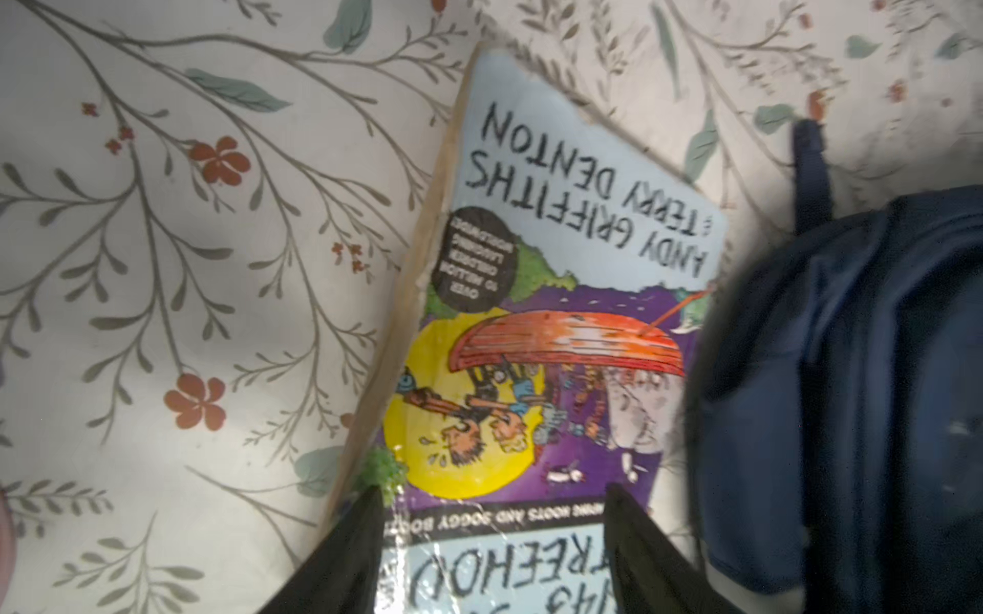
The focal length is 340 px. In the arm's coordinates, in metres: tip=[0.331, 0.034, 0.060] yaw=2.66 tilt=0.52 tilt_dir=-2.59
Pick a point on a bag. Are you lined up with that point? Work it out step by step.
Bag: pixel (841, 467)
Where the gripper would land: (468, 464)
Error right in the picture ≈ 0.158 m
Error up in the picture ≈ -0.016 m
Picture right, in the arm's axes = (cos(yaw), sin(yaw)) = (cos(2.66), sin(2.66)) = (-0.886, 0.463)
Picture up, in the arm's axes = (-sin(yaw), cos(yaw)) = (-0.463, -0.886)
Move = error right × picture right + error up × picture up = 0.158 × (-0.886, 0.463) + (-0.016) × (-0.463, -0.886) = (-0.133, 0.087) m
Goal = tip + move = (0.331, 0.034) + (-0.133, 0.087) = (0.198, 0.121) m
Length of the move = √((-0.133)² + 0.087²) = 0.159 m
Lined up (within 0.02 m)? 0.159 ≥ 0.02, so no
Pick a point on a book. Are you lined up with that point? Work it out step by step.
Book: pixel (520, 403)
Where the gripper would land: (468, 464)
Error right in the picture ≈ 0.019 m
Error up in the picture ≈ 0.018 m
Picture right, in the arm's axes = (cos(yaw), sin(yaw)) = (cos(2.66), sin(2.66)) = (-0.886, 0.463)
Picture up, in the arm's axes = (-sin(yaw), cos(yaw)) = (-0.463, -0.886)
Move = error right × picture right + error up × picture up = 0.019 × (-0.886, 0.463) + 0.018 × (-0.463, -0.886) = (-0.025, -0.007) m
Goal = tip + move = (0.331, 0.034) + (-0.025, -0.007) = (0.306, 0.027) m
Length of the move = √((-0.025)² + (-0.007)²) = 0.026 m
Lined up (within 0.02 m)? 0.026 ≥ 0.02, so no
